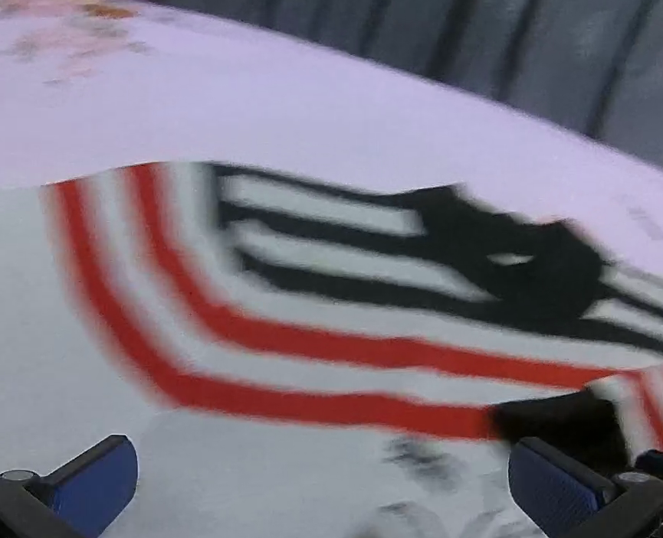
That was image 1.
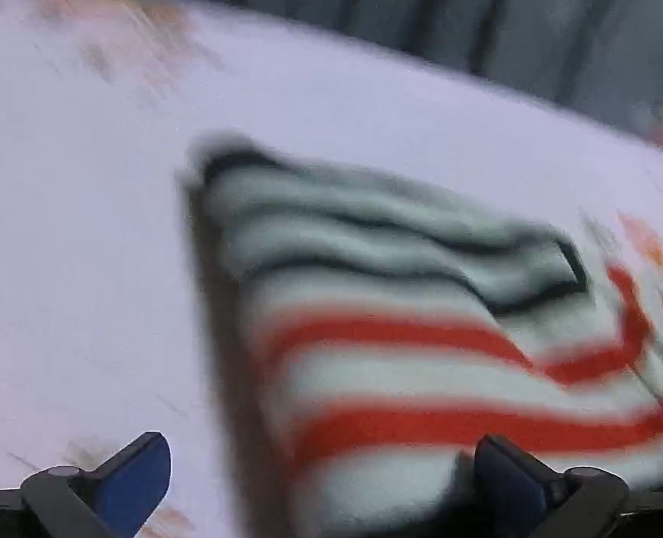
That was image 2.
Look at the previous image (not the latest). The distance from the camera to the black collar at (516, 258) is 33.5cm.
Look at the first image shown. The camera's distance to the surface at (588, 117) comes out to 145.9cm.
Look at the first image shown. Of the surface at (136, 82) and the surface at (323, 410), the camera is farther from the surface at (136, 82).
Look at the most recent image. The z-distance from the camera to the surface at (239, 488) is 15.1cm.
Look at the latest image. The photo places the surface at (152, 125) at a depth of 27.8cm.
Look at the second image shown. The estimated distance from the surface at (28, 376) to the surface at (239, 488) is 7.0cm.
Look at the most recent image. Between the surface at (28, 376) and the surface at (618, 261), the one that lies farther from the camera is the surface at (618, 261).
